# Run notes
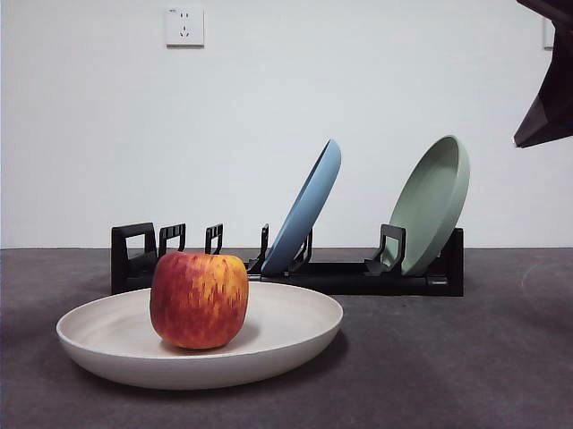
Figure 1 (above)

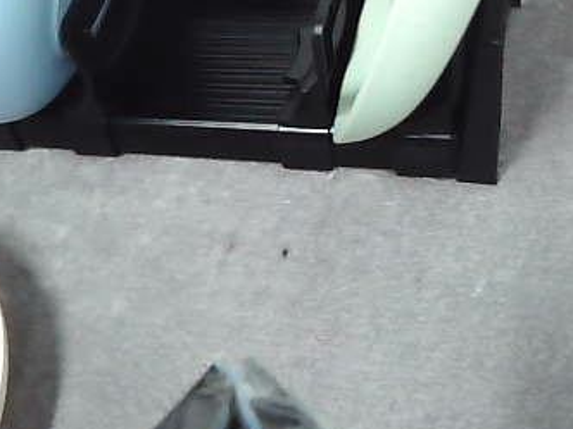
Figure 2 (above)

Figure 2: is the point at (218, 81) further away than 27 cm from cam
Yes
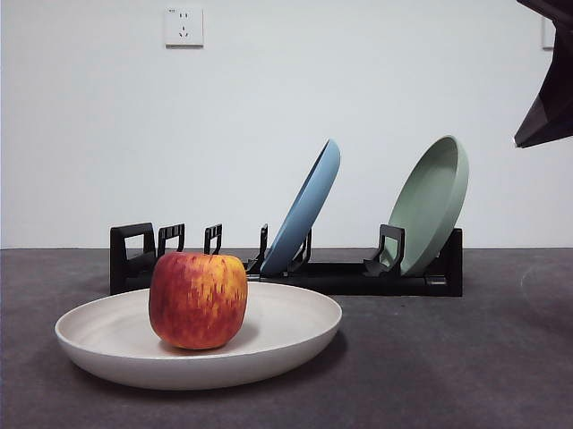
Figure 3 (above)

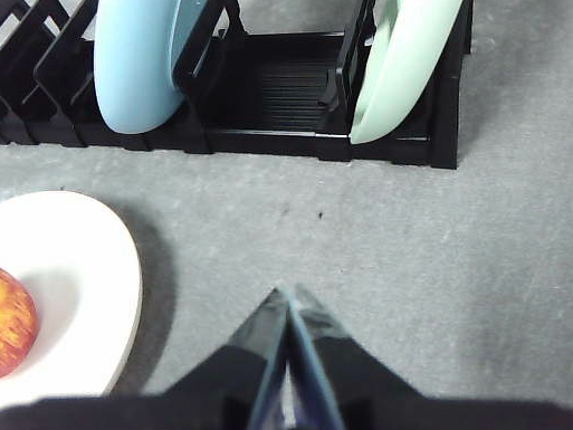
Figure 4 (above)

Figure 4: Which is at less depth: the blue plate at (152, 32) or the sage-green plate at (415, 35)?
The sage-green plate
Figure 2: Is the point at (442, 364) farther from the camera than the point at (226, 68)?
No
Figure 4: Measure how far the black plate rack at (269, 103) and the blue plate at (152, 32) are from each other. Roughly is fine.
13 cm
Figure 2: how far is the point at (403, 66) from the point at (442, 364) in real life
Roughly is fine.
12 cm
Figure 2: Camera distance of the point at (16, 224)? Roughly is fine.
37 cm
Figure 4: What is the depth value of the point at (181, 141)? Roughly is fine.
39 cm
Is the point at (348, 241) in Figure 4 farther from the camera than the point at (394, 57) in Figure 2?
Yes
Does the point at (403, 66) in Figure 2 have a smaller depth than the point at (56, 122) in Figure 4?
Yes
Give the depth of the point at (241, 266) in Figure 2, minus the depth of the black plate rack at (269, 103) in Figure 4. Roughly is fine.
-6 cm
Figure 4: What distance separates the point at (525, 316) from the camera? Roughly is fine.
27 cm
